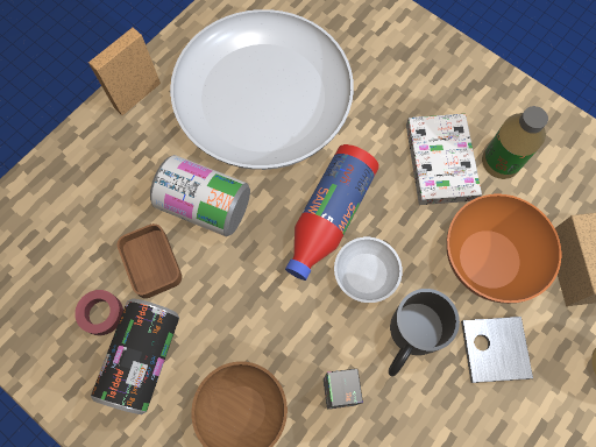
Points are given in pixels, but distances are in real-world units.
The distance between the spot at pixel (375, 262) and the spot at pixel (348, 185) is 108 mm.
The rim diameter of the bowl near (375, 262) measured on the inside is 79 mm.
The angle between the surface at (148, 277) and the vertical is 90°.
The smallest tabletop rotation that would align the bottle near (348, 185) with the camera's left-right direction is 62°.
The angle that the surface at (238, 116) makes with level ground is 0°.
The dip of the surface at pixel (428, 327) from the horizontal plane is 0°.
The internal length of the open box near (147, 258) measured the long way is 80 mm.
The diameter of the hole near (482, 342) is 20 mm.
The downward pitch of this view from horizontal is 71°.
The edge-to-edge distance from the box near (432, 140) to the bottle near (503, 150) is 17 mm.
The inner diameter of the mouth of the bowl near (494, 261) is 133 mm.
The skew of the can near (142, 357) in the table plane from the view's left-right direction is 74°.
